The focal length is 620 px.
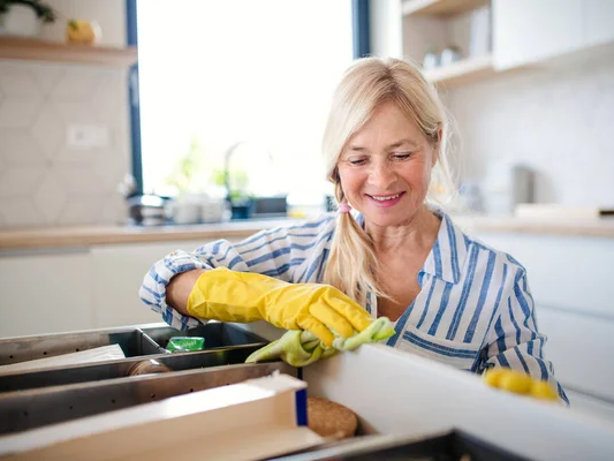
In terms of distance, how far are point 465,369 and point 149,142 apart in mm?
2318

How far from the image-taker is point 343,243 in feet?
4.37

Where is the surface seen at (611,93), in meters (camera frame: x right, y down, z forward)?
(1.25, -0.56, 2.51)

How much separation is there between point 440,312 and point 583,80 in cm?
191

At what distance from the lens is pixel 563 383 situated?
83.3 inches

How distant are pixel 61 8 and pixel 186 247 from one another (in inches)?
50.6

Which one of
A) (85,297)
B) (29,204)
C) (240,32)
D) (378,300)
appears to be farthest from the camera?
(240,32)

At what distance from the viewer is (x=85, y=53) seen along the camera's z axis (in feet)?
8.63

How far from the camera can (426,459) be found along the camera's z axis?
522 mm

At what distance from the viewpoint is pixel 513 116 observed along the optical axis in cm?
299

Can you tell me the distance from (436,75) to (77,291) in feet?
6.38

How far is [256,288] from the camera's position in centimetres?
99

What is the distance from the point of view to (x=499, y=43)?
262cm

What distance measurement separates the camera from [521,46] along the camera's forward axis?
98.7 inches

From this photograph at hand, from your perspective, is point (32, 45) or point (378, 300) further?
point (32, 45)

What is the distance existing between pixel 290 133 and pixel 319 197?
394 millimetres

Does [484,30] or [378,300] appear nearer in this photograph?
[378,300]

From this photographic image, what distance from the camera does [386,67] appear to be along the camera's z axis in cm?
126

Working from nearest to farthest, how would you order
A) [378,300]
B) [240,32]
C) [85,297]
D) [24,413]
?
1. [24,413]
2. [378,300]
3. [85,297]
4. [240,32]

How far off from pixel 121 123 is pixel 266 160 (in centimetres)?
78

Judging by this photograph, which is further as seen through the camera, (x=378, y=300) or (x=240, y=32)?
(x=240, y=32)

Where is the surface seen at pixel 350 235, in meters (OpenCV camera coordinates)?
(0.09, 0.01, 1.34)

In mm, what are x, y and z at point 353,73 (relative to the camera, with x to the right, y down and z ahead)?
(94, -321, 1260)
